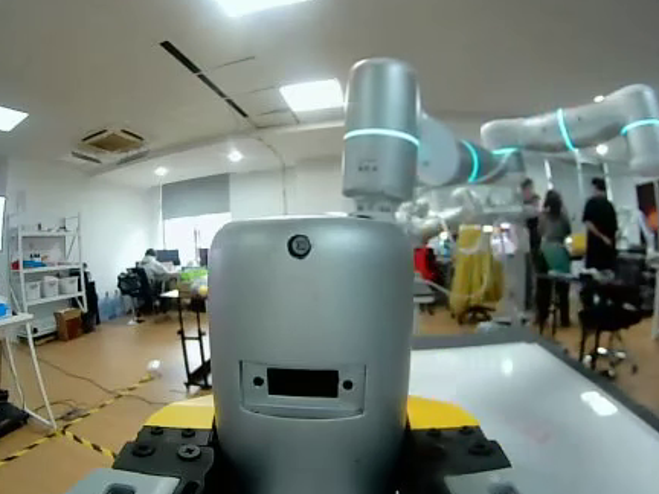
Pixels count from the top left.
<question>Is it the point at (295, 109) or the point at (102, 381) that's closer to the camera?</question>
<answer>point at (102, 381)</answer>
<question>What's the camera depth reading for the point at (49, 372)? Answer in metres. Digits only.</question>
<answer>1.97</answer>
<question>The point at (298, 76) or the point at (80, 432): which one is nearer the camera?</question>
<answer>point at (80, 432)</answer>
